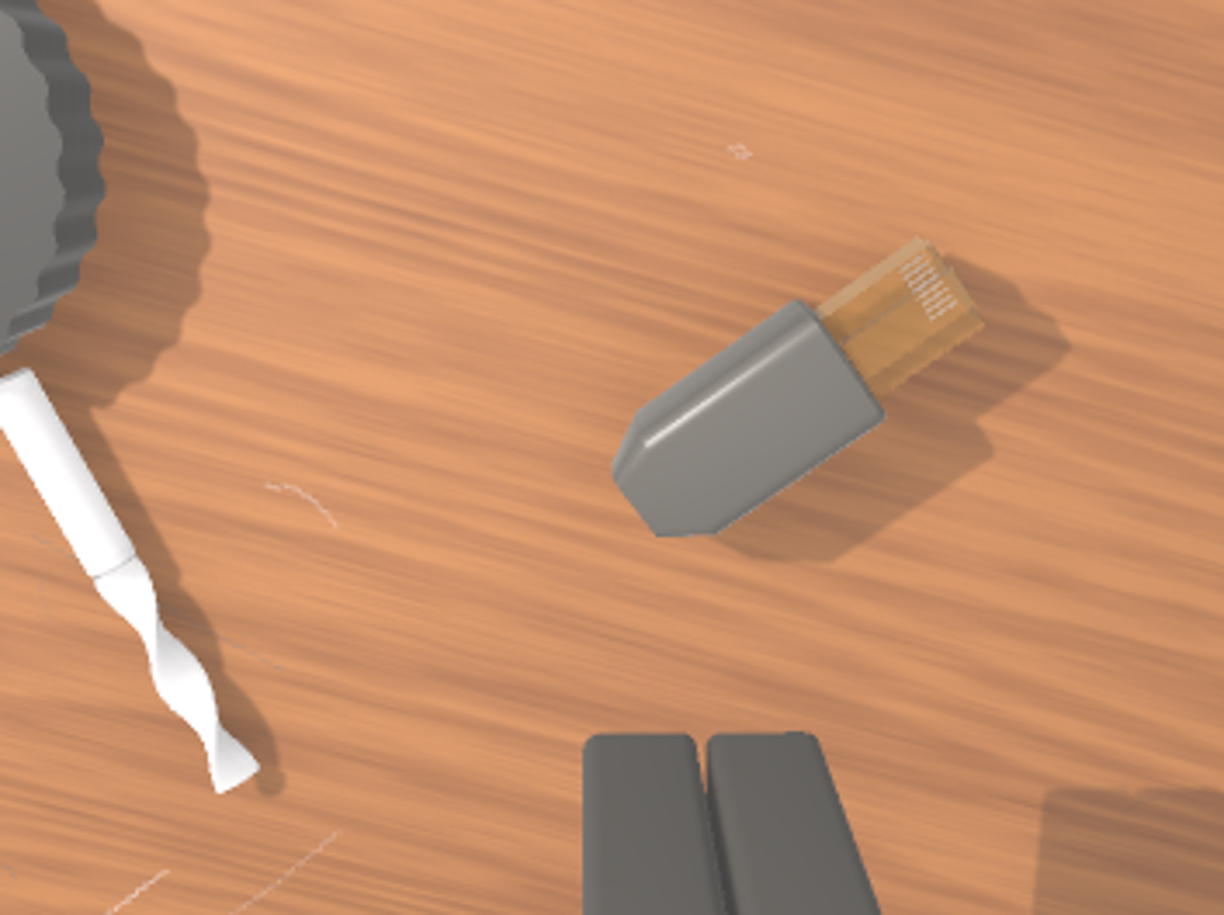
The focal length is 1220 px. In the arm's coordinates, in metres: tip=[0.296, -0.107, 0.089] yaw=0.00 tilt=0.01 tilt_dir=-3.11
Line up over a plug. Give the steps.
Plug: at (788, 393)
Where the gripper would land: (670, 614)
Offset right in the picture ≈ 0.012 m
Offset up in the picture ≈ 0.033 m
Picture right, in the arm's axes = (cos(yaw), sin(yaw)) = (cos(0.00), sin(0.00)) = (1.000, 0.000)
Picture up, in the arm's axes = (-sin(yaw), cos(yaw)) = (0.000, 1.000)
Move = offset right × picture right + offset up × picture up = 0.012 × (1.000, 0.000) + 0.033 × (0.000, 1.000) = (0.012, 0.033) m
New position = tip + move = (0.296, -0.107) + (0.012, 0.033) = (0.308, -0.074) m
Length of the move = √(0.012² + 0.033²) = 0.035 m
Already lined up (within 0.02 m)? 0.035 ≥ 0.02, so no
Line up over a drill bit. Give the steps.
Drill bit: at (112, 563)
Where the gripper would land: (670, 614)
Offset right in the picture ≈ -0.072 m
Offset up in the picture ≈ 0.010 m
Picture right, in the arm's axes = (cos(yaw), sin(yaw)) = (cos(0.00), sin(0.00)) = (1.000, 0.000)
Picture up, in the arm's axes = (-sin(yaw), cos(yaw)) = (0.000, 1.000)
Move = offset right × picture right + offset up × picture up = -0.072 × (1.000, 0.000) + 0.010 × (0.000, 1.000) = (-0.072, 0.010) m
New position = tip + move = (0.296, -0.107) + (-0.072, 0.010) = (0.224, -0.097) m
Length of the move = √((-0.072)² + 0.010²) = 0.073 m
Already lined up (within 0.02 m)? 0.073 ≥ 0.02, so no
